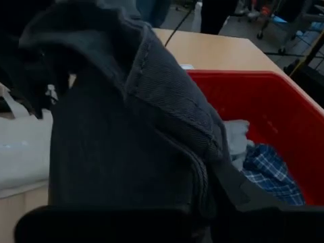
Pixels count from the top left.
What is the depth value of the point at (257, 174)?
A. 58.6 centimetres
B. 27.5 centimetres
A
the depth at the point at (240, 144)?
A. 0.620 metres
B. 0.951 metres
A
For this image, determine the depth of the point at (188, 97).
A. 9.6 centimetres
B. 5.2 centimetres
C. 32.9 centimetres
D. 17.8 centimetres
A
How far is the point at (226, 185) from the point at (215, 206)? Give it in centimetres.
1.3 centimetres.
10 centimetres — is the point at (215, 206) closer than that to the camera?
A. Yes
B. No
A
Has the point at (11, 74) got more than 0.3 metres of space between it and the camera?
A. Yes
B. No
B
